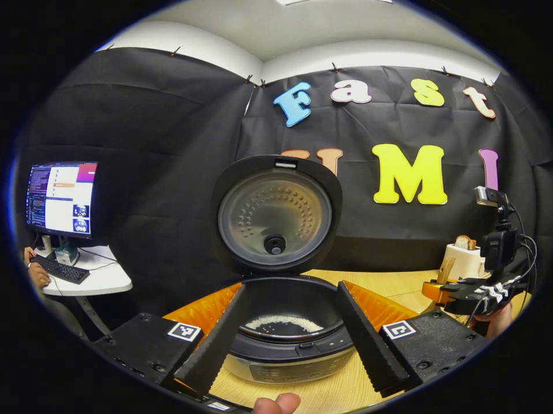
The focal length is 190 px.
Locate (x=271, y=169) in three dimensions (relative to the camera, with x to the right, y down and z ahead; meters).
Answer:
(-0.007, -0.060, 0.253)

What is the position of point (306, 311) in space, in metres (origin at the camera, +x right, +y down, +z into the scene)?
(0.052, 0.232, 0.297)

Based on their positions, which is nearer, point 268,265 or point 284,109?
point 268,265

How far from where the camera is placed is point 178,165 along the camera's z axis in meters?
0.791

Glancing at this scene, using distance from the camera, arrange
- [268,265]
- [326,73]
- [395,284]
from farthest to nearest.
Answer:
1. [326,73]
2. [395,284]
3. [268,265]

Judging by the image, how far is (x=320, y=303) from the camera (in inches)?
11.07

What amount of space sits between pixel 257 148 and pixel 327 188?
2.568 feet

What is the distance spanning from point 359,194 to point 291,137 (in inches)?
19.29

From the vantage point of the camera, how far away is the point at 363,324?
7.1 cm

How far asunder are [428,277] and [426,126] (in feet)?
2.419

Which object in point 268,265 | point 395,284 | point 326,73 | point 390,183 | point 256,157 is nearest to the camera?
point 256,157

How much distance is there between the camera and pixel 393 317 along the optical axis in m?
0.069

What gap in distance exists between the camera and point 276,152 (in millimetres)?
933

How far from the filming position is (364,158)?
0.697m

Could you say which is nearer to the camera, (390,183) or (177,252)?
(390,183)

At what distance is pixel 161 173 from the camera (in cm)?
74.1

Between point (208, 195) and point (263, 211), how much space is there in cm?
70.6

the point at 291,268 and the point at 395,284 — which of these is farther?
the point at 395,284

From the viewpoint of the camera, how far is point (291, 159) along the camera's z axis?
24.8cm

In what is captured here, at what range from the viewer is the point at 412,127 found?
56.0 cm

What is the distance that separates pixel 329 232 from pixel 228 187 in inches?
7.72

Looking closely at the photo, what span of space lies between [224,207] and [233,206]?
0.55 inches

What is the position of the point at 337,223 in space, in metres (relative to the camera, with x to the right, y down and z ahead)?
(0.108, 0.033, 0.310)
